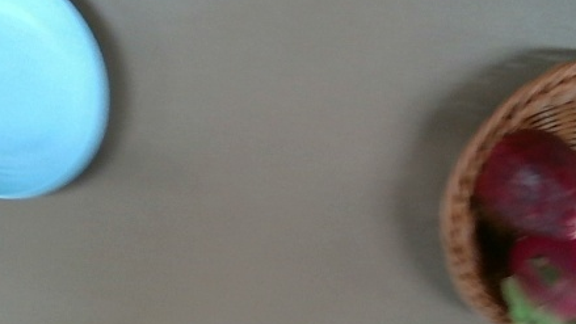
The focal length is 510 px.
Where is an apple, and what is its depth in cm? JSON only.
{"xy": [539, 184], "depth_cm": 33.3}
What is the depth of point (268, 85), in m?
0.425
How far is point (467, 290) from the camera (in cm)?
40.6
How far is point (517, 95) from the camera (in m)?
0.352
